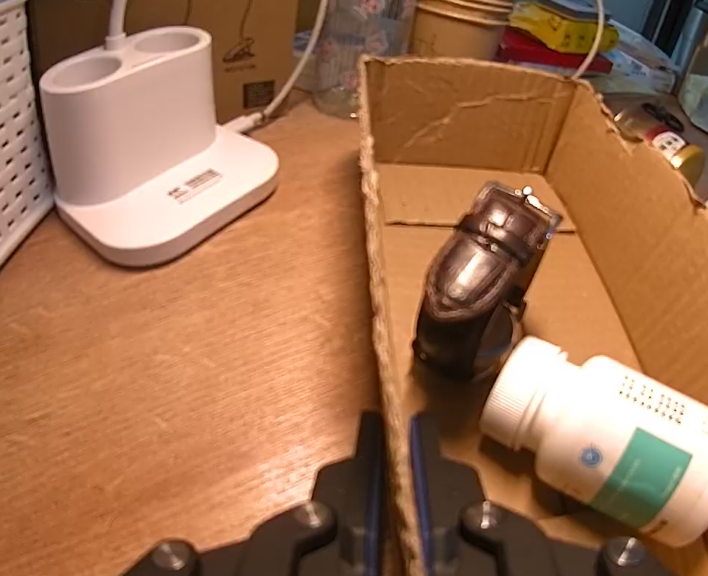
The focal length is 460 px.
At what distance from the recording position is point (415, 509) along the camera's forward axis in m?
0.081

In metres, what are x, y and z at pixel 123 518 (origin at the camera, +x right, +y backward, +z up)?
(-0.070, -0.109, -0.067)

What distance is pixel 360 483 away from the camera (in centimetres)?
8.8

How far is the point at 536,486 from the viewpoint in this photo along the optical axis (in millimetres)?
124

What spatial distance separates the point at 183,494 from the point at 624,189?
215 millimetres

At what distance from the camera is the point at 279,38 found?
24.7 cm

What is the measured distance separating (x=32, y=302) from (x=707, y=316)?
26.8cm

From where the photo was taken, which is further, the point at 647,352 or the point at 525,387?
the point at 647,352

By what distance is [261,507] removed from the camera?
0.389ft

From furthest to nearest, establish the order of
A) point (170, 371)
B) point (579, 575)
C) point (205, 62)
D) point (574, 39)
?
point (574, 39) > point (205, 62) > point (170, 371) > point (579, 575)

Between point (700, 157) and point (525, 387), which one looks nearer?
point (525, 387)

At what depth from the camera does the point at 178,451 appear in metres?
0.127

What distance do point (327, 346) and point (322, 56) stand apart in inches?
7.81

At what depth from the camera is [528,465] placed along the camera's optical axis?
129 mm

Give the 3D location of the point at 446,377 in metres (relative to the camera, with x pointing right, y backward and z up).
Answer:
(0.031, -0.148, -0.030)

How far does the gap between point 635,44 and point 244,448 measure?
2.128 feet

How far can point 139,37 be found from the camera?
0.618ft

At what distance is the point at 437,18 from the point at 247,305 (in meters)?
0.223

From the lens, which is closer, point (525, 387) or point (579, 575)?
point (579, 575)

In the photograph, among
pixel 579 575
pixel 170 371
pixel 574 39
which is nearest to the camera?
pixel 579 575

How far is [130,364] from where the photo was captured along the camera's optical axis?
14.7 cm

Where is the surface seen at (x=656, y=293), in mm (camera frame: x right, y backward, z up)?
(124, -156, -1)

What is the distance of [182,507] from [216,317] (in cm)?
7.3
